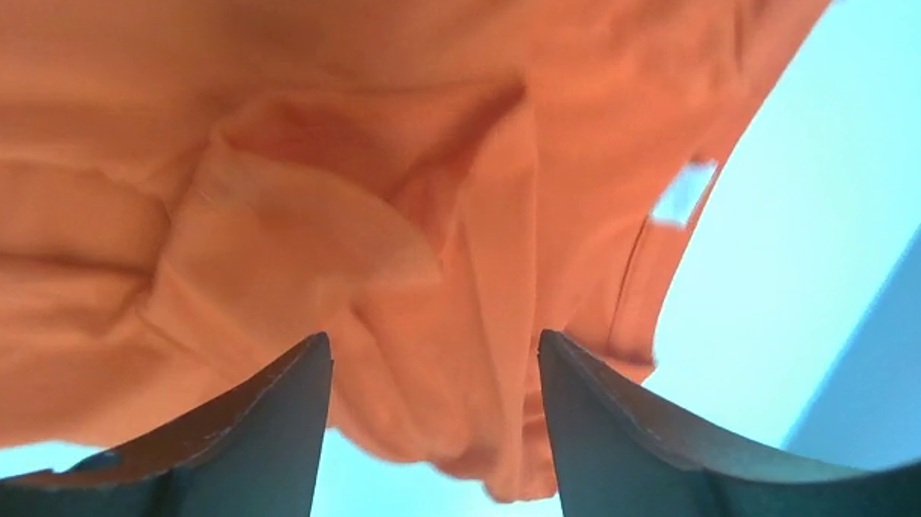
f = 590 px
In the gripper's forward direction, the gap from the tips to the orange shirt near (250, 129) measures three inches.
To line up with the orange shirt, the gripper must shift left.
